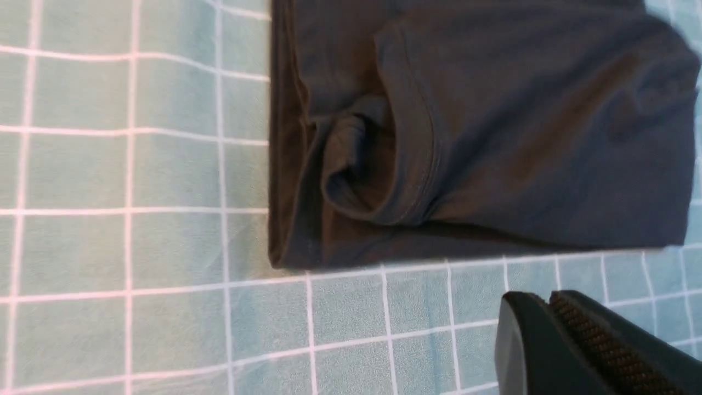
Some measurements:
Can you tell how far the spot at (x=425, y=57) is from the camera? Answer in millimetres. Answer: The depth is 306 millimeters.
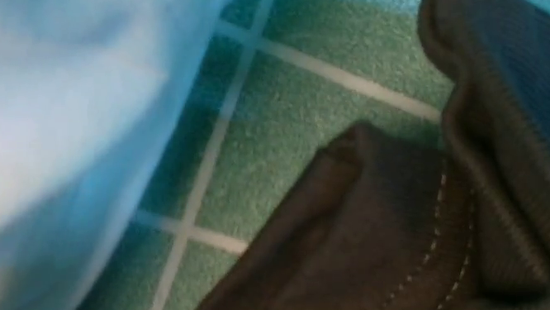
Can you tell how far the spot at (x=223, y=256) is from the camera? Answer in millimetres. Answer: The depth is 146 millimeters.
